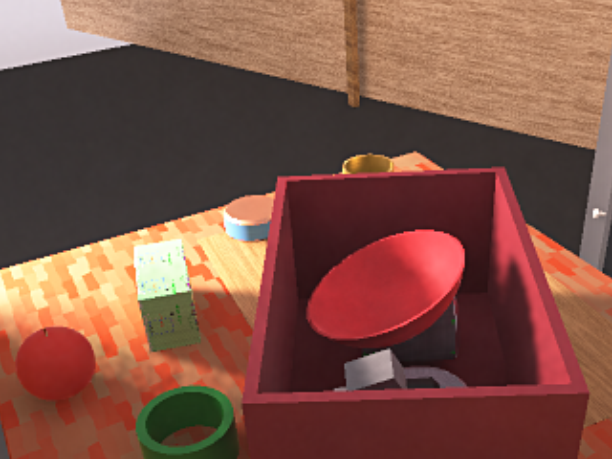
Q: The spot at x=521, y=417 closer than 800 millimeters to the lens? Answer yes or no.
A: yes
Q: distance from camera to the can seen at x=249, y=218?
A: about 1101 millimeters
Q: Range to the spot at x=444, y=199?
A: about 895 millimeters
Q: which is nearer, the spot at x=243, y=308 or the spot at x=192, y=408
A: the spot at x=192, y=408
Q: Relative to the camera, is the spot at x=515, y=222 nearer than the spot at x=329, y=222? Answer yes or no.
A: yes
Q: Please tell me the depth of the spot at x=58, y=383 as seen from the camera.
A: about 810 millimeters
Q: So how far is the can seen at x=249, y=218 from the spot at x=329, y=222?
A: about 212 millimeters
